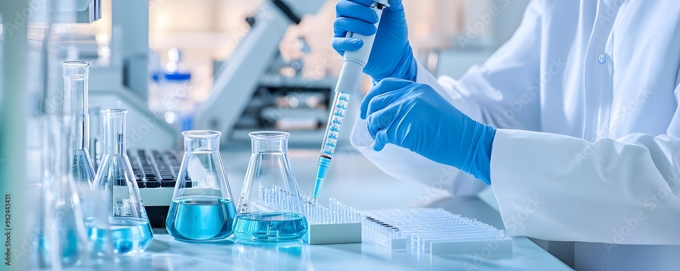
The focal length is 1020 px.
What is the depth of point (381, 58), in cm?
152.9
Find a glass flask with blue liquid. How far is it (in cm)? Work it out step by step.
Position in the image: (117, 196)
Edges: (112, 109), (120, 253)
Size in the image = √((120 - 112)² + (253 - 109)²) = 144 px
Actual size ≈ 15.6 cm
Distance = focal length · actual size / size in the image = 1020 · 15.6 / 144 = 110.5 cm
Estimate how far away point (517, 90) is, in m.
1.643
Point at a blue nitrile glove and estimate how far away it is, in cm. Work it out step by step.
Position in the image: (428, 126)
Edges: (366, 96), (490, 157)
Size in the image = √((490 - 366)² + (157 - 96)²) = 138 px
Actual size ≈ 17.2 cm
Distance = focal length · actual size / size in the image = 1020 · 17.2 / 138 = 127.1 cm
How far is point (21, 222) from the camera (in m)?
0.949
